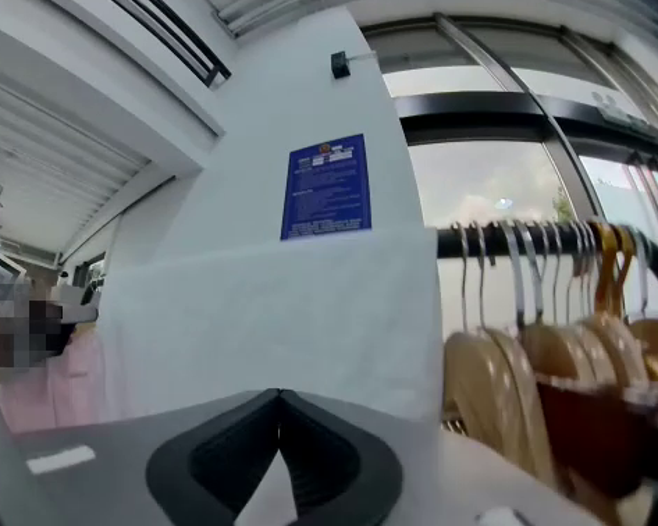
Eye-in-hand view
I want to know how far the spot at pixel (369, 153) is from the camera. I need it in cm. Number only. 70.7
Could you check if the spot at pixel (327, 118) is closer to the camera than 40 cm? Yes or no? no
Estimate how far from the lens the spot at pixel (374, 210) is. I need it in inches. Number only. 24.9
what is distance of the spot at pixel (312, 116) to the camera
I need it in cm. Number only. 87.4
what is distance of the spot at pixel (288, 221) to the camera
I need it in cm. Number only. 71.4
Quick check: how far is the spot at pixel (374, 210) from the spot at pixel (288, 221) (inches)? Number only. 11.3
